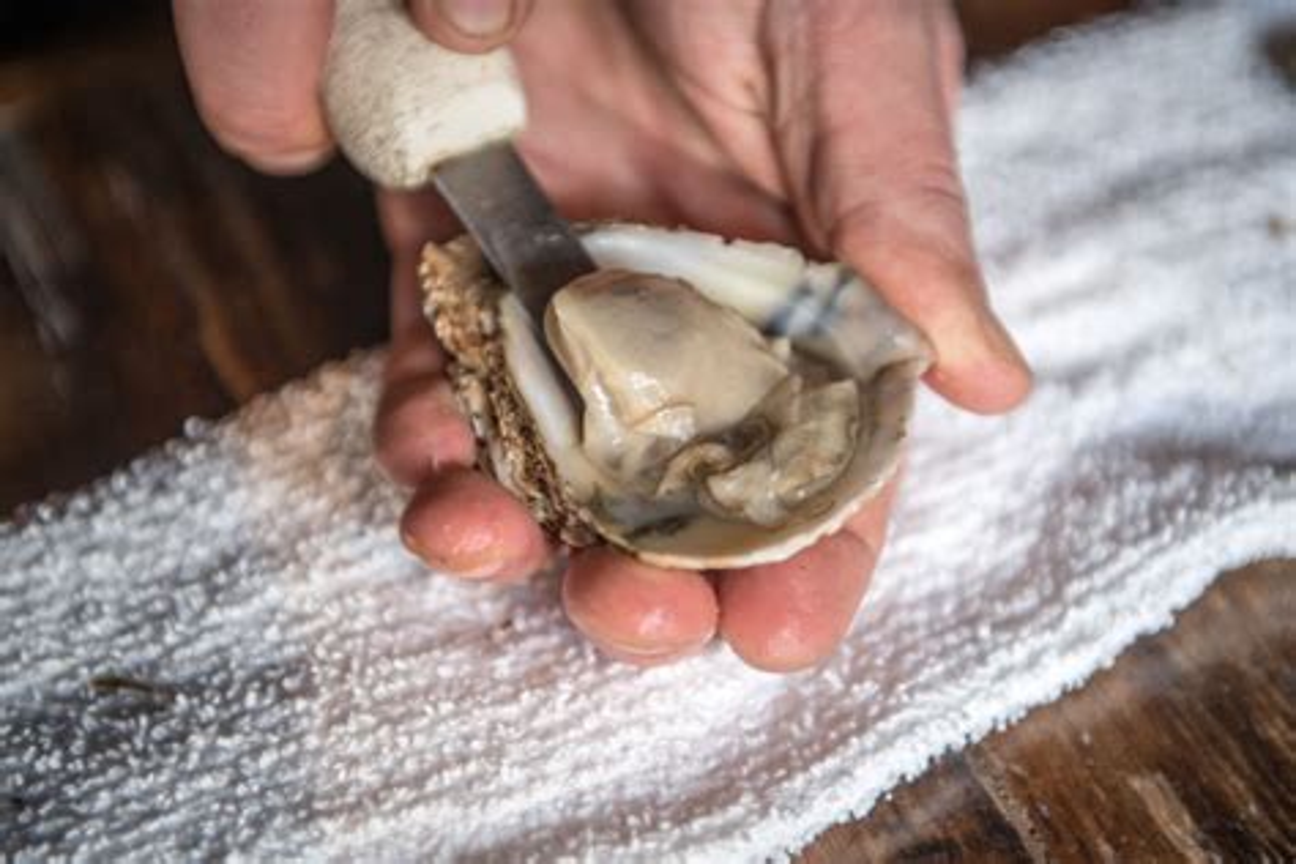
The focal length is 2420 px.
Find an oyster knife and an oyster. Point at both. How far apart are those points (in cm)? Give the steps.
Oyster knife: pixel (512, 222), depth ≈ 38.2 cm
Oyster: pixel (679, 395), depth ≈ 36.4 cm
Gap in the image plane ≈ 3.8 cm
Depth gap = 38.2 − 36.4 = 1.8 cm
Straight-line distance = √(gap in the image plane² + depth gap²) = √(3.8² + 1.8²) = 4.2 cm
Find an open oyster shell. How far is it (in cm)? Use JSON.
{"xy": [723, 274], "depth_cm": 38.3}
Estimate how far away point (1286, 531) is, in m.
0.389
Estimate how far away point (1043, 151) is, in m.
0.480
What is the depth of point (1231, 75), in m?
0.500
